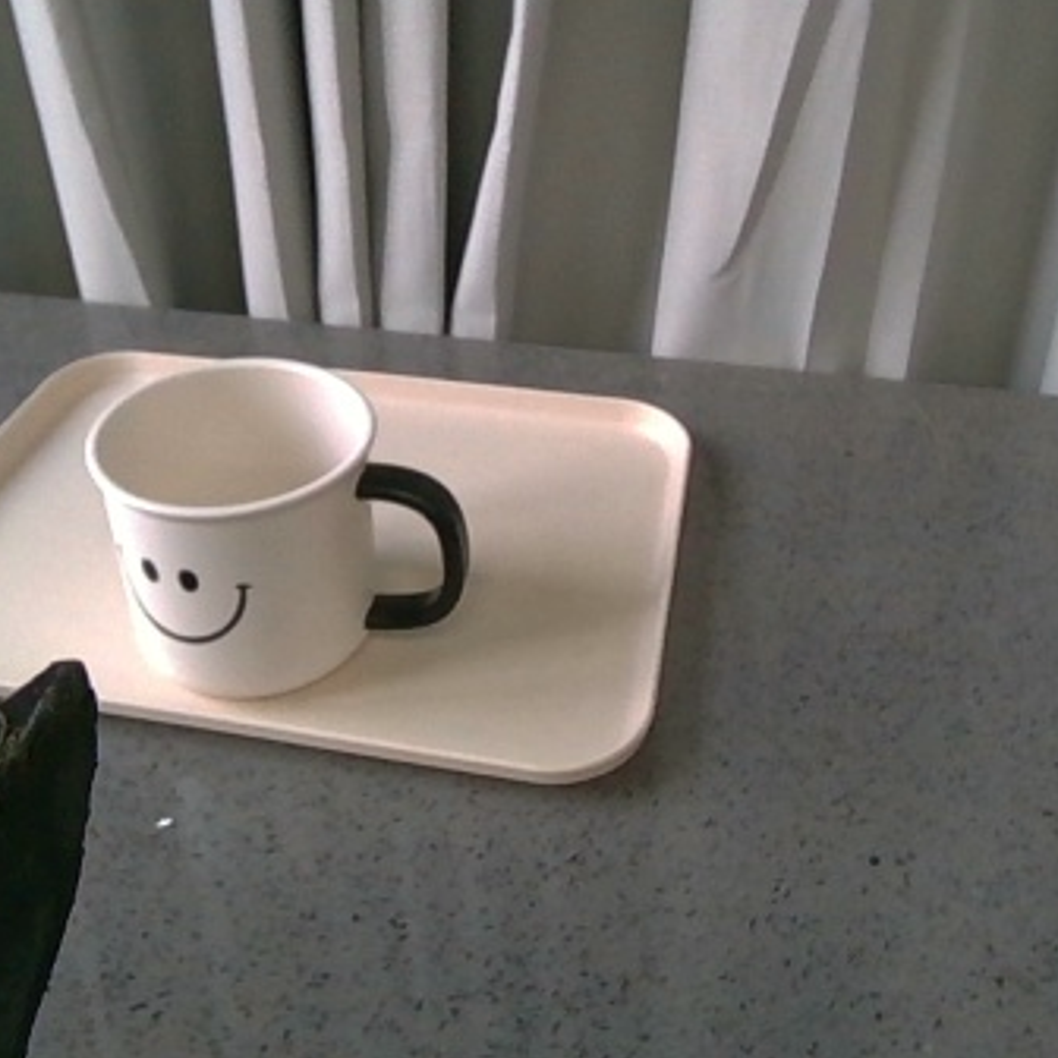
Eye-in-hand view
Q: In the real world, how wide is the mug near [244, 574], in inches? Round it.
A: 4
